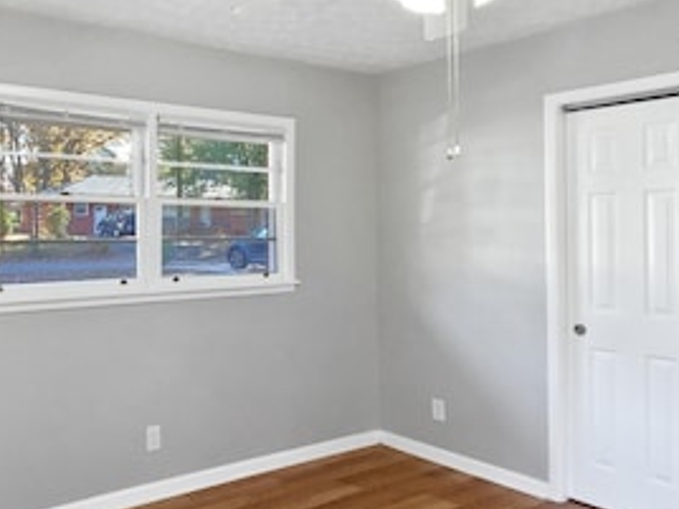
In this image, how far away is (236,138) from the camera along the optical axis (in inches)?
151

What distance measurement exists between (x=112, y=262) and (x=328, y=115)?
5.63 ft

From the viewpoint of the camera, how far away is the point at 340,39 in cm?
367

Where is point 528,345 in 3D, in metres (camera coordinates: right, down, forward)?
(0.94, 0.47, 3.93)

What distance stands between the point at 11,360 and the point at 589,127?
10.1ft

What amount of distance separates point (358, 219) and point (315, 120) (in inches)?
28.2

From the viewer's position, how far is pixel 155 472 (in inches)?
136

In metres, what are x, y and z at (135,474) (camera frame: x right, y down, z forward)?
(-1.06, 1.13, 3.37)

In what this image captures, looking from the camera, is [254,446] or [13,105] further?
[254,446]

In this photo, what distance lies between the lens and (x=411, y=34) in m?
3.66

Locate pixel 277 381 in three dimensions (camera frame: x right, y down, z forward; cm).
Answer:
(-40, 74, 404)

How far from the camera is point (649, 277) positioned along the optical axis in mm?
3615

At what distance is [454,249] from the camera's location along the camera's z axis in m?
4.21

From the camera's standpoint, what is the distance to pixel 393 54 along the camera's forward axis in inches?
160

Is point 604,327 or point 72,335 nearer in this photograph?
point 72,335

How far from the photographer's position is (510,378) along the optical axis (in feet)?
13.2

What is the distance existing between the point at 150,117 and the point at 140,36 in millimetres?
421

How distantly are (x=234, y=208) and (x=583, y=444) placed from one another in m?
2.18

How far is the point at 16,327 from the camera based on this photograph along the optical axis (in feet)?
9.46

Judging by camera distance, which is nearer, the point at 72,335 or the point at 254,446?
the point at 72,335

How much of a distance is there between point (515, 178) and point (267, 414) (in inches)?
75.1
